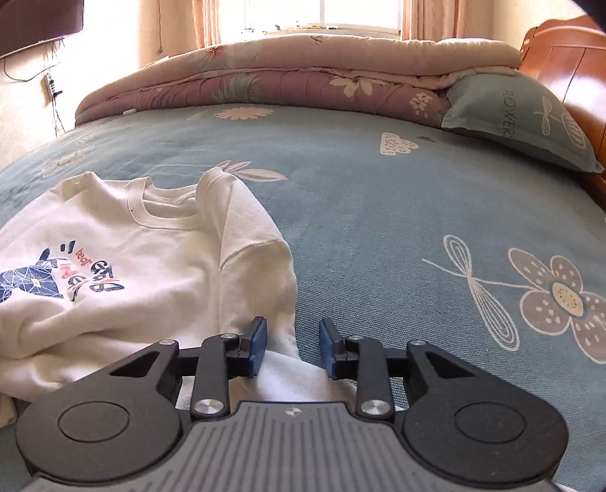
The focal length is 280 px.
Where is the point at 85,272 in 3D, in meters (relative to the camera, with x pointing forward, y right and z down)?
(0.209, -0.192, 0.011)

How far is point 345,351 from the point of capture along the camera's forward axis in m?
0.10

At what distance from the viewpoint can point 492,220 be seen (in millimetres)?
269

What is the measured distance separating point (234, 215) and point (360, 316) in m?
0.10

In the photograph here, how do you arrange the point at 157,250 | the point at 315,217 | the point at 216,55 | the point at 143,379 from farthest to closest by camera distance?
the point at 216,55
the point at 315,217
the point at 157,250
the point at 143,379

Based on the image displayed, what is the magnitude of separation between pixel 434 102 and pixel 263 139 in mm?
465

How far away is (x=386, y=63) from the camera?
0.58 metres

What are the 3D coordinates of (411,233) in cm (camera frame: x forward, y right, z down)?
(24.6, 11.0, -2.5)

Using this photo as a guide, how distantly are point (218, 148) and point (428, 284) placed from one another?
383 millimetres

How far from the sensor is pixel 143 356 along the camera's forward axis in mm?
77

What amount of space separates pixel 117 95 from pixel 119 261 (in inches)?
46.55

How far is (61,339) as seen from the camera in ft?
0.40

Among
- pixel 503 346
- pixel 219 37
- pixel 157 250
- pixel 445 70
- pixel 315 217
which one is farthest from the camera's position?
pixel 219 37

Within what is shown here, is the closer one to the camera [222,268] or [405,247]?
[222,268]

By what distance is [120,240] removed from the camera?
0.807 feet

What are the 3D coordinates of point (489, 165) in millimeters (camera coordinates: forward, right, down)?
(400, 354, -171)

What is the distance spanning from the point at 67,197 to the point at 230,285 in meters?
0.34

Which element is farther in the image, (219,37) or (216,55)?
(219,37)

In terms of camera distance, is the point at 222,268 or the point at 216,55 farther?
the point at 216,55

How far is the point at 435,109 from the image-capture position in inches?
22.31

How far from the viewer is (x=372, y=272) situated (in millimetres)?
208

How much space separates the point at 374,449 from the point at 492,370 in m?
0.15

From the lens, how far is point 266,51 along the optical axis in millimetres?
649
